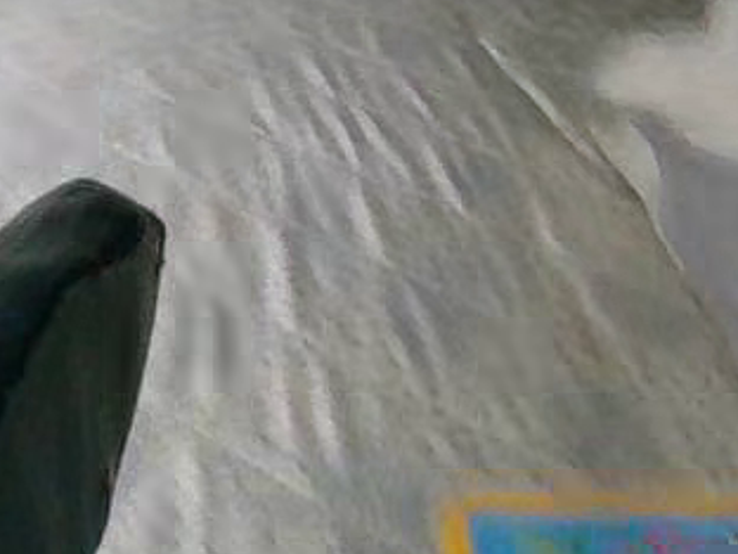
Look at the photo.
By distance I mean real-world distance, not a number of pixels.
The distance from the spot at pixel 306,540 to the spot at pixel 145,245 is 44 centimetres.
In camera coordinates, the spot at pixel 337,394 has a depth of 59 centimetres.
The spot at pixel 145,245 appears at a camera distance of 10 centimetres.
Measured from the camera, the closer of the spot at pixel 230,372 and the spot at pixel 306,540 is the spot at pixel 306,540.
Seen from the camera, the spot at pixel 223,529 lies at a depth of 51 centimetres.
